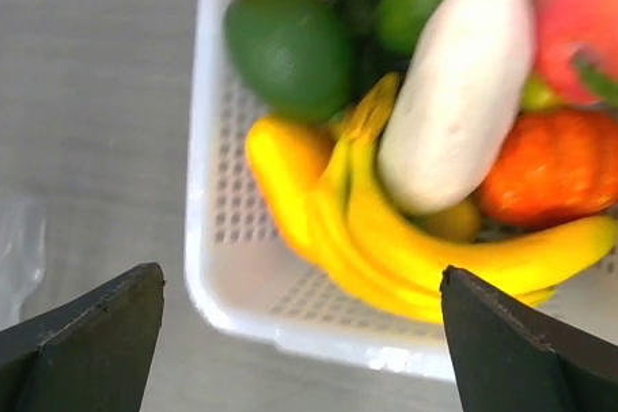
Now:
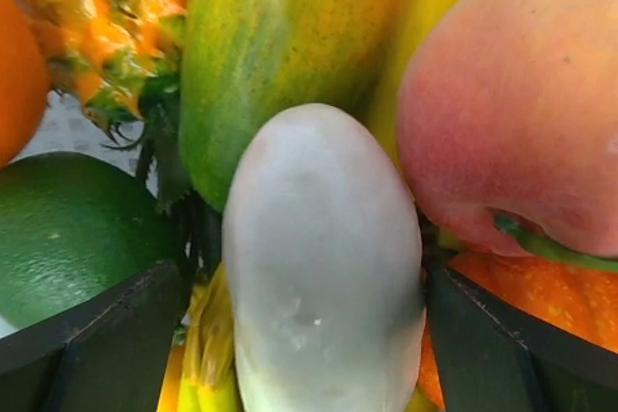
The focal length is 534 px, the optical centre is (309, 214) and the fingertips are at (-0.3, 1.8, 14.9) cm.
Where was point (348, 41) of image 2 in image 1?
out of view
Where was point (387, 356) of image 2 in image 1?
[489, 122]
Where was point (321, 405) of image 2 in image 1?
[441, 138]
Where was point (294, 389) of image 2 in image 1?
[430, 123]
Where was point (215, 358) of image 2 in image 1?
[374, 122]
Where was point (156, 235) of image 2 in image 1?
[342, 53]
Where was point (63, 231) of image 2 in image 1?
[304, 23]
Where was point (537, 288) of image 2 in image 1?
[574, 130]
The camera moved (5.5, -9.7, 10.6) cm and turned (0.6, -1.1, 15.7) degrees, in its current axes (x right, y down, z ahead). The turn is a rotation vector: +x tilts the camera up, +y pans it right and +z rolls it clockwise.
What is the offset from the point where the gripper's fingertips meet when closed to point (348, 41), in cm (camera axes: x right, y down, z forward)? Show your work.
Same point in image 1: out of view, so can't triangulate
Depth: about 13.7 cm
Right of the camera = (x - centre x) * depth / focal length = (348 - 309) * 13.7 / 534 = 1.0 cm
Down from the camera = (y - centre y) * depth / focal length = (41 - 214) * 13.7 / 534 = -4.4 cm
From the fingertips = (right, down, depth) - fingertips = (1.0, -4.4, 13.7) - (-0.3, 1.8, 14.9) = (1.3, -6.2, -1.2) cm
Would the fingertips close on that exact spot? no
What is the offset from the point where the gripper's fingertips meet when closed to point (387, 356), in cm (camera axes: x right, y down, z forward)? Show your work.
Same point in image 1: (489, 122)
Lens distortion: small
Without the rotation = (489, 122) rotated by (-0.6, 1.1, -15.7) degrees = (469, 80)
Parallax in y = 80 - 356 = -276 px
Pixels from centre = 80 - 214 = -134 px
Depth = (focal length * move down - pixels from centre * move ahead) / parallax = (534 * (-9.7) - (-134) * 10.6) / (-276) = (-5179.8 - (-1420.4)) / (-276) = -3759.4 / (-276) = 13.6 cm
Right of the camera = (x - centre x) * depth / focal length = (387 - 309) * 13.6 / 534 = 2.0 cm
Down from the camera = (y - centre y) * depth / focal length = (356 - 214) * 13.6 / 534 = 3.6 cm
From the fingertips = (right, down, depth) - fingertips = (2.0, 3.6, 13.6) - (-0.3, 1.8, 14.9) = (2.3, 1.8, -1.3) cm
Would the fingertips close on that exact spot? maybe
